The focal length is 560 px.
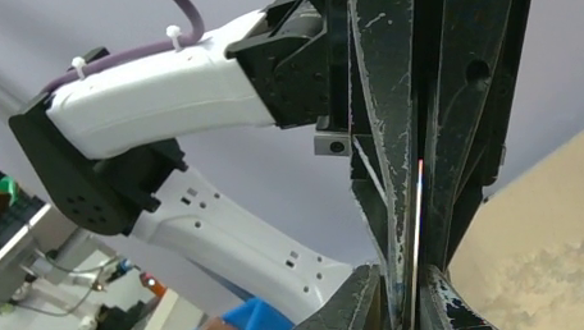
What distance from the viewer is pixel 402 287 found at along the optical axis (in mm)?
160

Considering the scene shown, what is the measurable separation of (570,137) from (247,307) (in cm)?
50.7

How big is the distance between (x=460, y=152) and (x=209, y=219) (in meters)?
0.347

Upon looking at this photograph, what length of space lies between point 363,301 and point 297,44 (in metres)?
0.217

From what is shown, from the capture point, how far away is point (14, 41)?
2.506 ft

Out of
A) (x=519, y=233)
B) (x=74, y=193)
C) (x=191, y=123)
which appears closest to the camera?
(x=191, y=123)

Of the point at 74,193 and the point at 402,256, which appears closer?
the point at 402,256

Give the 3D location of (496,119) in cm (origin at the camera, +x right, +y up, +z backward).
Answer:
(7.8, 1.8, -20.3)

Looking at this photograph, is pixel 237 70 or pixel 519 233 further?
pixel 519 233

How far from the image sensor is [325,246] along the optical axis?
0.860 meters

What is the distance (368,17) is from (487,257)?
538 mm

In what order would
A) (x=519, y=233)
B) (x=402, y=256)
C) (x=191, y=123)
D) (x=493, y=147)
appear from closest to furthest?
1. (x=402, y=256)
2. (x=493, y=147)
3. (x=191, y=123)
4. (x=519, y=233)

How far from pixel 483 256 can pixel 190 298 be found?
0.658 m

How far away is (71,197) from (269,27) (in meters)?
0.220

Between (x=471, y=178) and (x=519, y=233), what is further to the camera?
(x=519, y=233)

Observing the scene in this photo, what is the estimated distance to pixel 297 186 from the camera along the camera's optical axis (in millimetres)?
814

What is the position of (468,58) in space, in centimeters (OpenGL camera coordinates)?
(5.6, 3.4, -17.0)

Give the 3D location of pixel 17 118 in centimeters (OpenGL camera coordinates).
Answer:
(-18.5, 3.2, -42.6)

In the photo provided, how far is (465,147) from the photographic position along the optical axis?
0.168 metres

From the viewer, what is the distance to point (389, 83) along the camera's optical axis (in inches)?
6.80

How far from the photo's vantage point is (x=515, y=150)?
29.41 inches

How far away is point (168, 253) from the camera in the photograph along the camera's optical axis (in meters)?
1.055

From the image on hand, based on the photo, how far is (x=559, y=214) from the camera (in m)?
0.592
